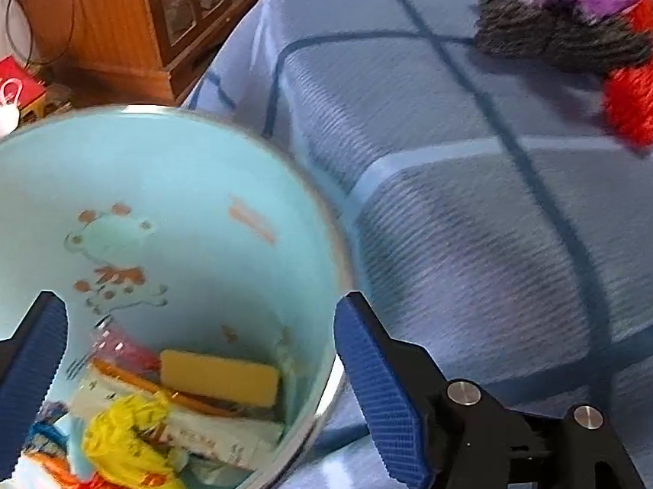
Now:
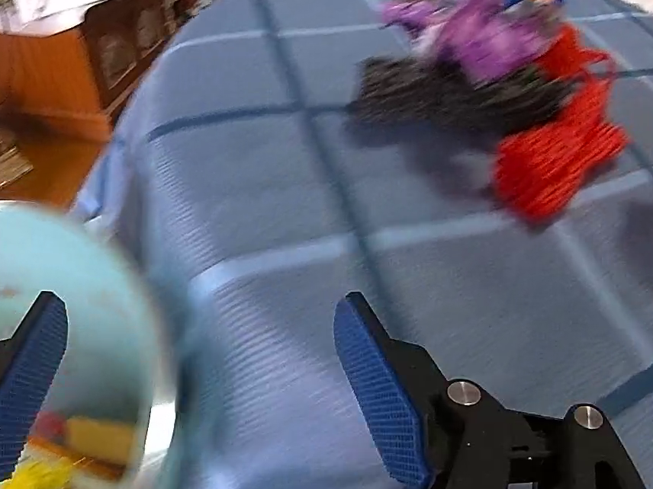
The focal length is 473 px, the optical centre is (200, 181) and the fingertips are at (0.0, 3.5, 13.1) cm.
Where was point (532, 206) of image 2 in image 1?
[637, 133]
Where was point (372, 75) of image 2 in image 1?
[494, 8]
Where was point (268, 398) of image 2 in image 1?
[448, 281]
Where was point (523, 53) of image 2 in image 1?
out of view
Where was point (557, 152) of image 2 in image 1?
out of view
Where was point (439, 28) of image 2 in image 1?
out of view
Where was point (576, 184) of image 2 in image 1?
out of view
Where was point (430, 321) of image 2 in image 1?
[577, 213]
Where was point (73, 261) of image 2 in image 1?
[206, 166]
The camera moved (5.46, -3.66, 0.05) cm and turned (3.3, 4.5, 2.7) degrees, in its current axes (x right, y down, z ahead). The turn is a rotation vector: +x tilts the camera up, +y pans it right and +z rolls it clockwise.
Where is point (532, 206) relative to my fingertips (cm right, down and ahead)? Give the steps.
Match in image 1: (637, 133)
Lens distortion: too large to triangulate
Depth by eye: about 18.1 cm
Right of the camera: about 15.5 cm
Down from the camera: about 1.2 cm
From the fingertips = (right, down, depth) - fingertips = (15.5, 1.2, 18.1) - (0.0, 3.5, 13.1) = (15.5, -2.3, 5.0) cm
Between the fingers? no
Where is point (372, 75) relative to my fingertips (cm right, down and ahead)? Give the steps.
Match in image 1: (494, 8)
Lens distortion: too large to triangulate
Depth by eye: about 23.5 cm
Right of the camera: about 9.2 cm
Down from the camera: about -5.6 cm
From the fingertips = (right, down, depth) - fingertips = (9.2, -5.6, 23.5) - (0.0, 3.5, 13.1) = (9.2, -9.1, 10.4) cm
Between the fingers? no
